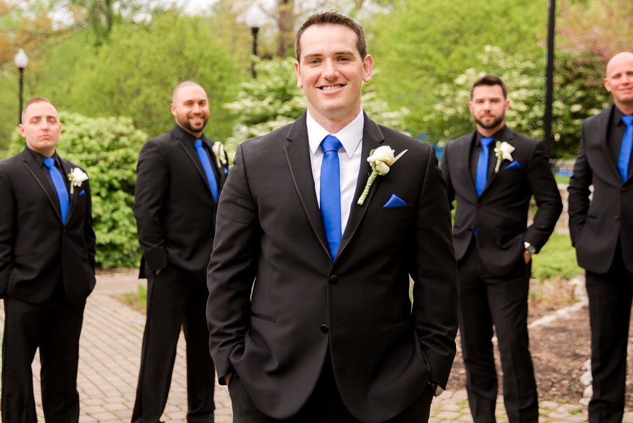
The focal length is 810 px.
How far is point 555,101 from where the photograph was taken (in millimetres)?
22209

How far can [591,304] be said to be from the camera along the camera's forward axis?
19.0 ft

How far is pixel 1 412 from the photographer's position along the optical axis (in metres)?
5.33

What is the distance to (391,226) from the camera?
114 inches

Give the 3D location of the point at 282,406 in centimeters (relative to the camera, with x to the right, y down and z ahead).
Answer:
(-12, 68, 281)

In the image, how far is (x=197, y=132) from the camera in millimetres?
5884

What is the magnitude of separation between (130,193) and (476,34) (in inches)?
558

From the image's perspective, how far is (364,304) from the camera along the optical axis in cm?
286

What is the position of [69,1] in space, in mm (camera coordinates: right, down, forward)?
(-11591, -9876, 37625)

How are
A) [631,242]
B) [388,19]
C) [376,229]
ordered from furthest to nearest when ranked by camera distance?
[388,19] > [631,242] > [376,229]

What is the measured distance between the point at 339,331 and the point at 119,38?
68.2 ft

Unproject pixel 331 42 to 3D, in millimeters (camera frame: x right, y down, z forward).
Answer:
(51, -599, 2872)

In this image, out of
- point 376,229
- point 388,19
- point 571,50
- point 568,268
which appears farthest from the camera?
point 388,19

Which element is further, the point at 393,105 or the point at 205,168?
the point at 393,105

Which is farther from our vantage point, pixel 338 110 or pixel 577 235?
pixel 577 235

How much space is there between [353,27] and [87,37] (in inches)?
1497

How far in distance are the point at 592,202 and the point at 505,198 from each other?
1.96 feet

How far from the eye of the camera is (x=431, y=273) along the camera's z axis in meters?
3.00

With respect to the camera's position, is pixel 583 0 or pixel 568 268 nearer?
pixel 568 268

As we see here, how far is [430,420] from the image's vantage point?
639 centimetres

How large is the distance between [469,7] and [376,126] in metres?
23.0

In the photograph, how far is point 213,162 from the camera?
5938mm

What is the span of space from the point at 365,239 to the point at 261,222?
0.39m
